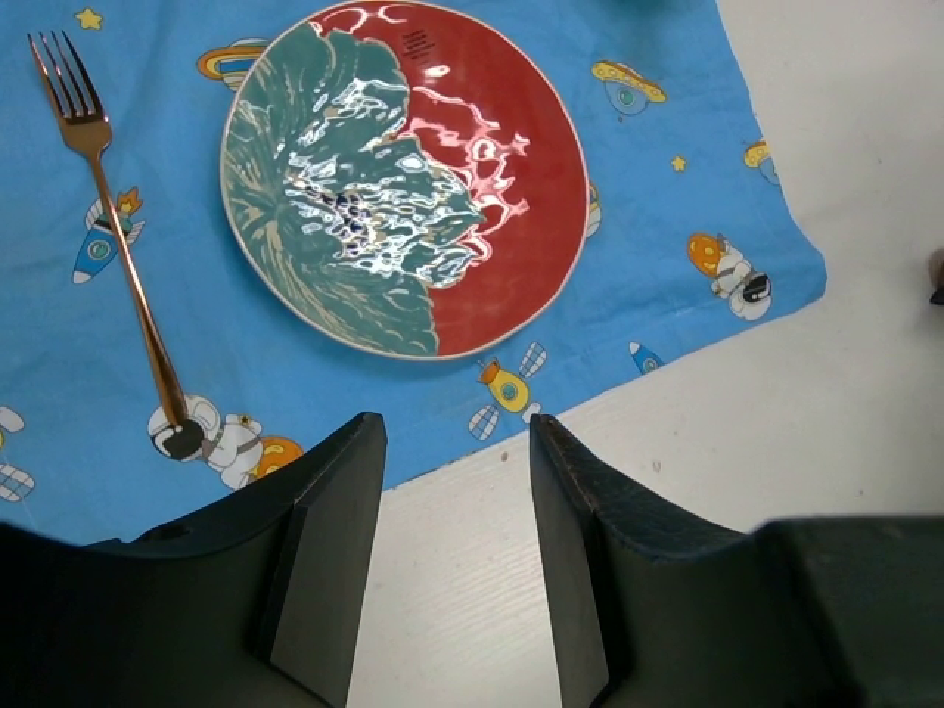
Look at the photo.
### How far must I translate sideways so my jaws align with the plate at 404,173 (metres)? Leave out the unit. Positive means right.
-0.036

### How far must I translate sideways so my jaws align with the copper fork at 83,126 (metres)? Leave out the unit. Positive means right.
-0.204

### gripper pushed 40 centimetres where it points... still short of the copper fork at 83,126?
no

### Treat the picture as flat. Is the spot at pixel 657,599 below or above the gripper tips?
below

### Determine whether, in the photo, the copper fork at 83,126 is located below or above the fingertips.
above

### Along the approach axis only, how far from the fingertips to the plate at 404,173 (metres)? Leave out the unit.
0.225

